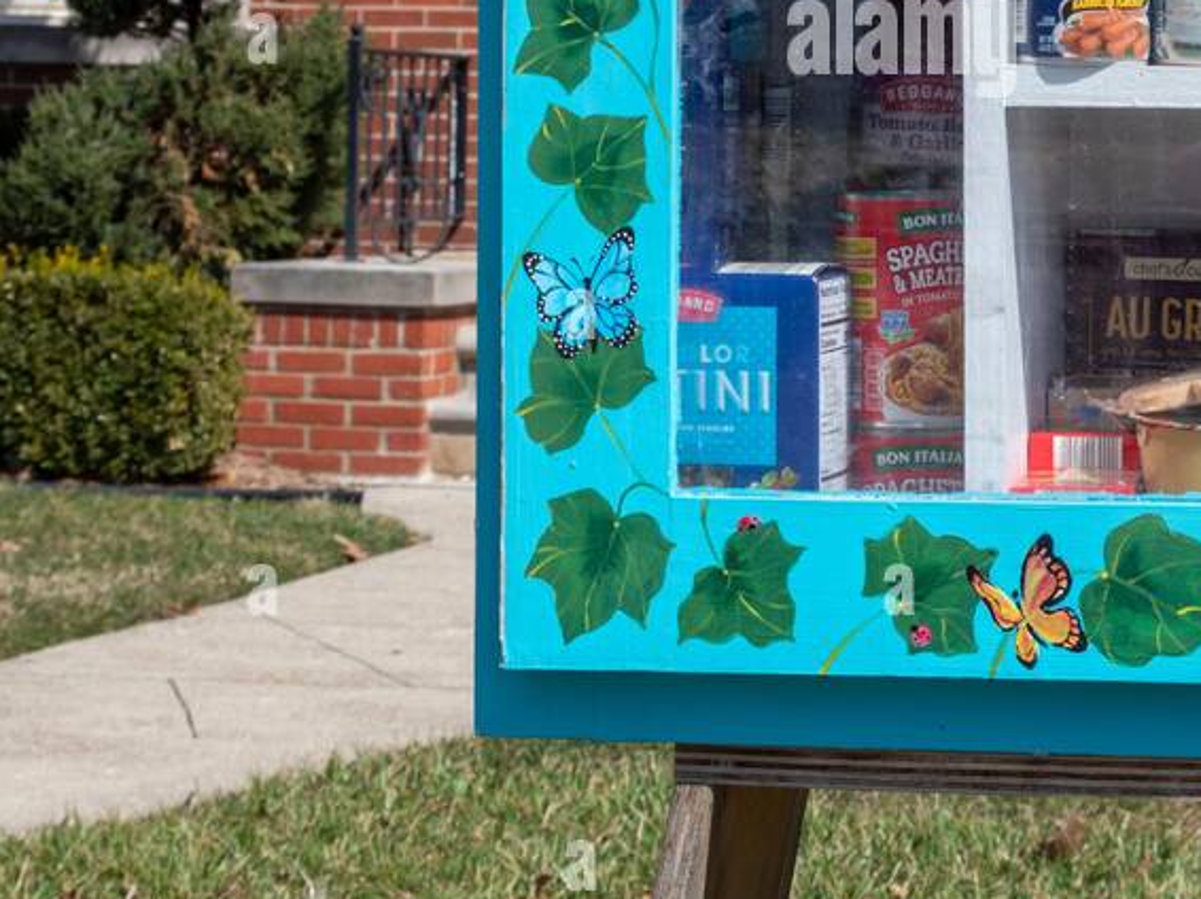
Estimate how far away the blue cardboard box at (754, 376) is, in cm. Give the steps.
Opposite edges: (764, 263), (764, 487)
True size ≈ 18.6 cm
Size in the image = 487 - 263 = 224 px
Focal length ≈ 2630 px
Distance = focal length × true size / size in the image = 2630 × 18.6 / 224 = 218.4 cm
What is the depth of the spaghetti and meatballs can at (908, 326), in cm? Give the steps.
Opposite edges: (897, 191), (903, 432)
True size ≈ 20.8 cm
Size in the image = √((903 - 897)² + (432 - 191)²) = 241 px
Distance = focal length × true size / size in the image = 2630 × 20.8 / 241 = 227.0 cm
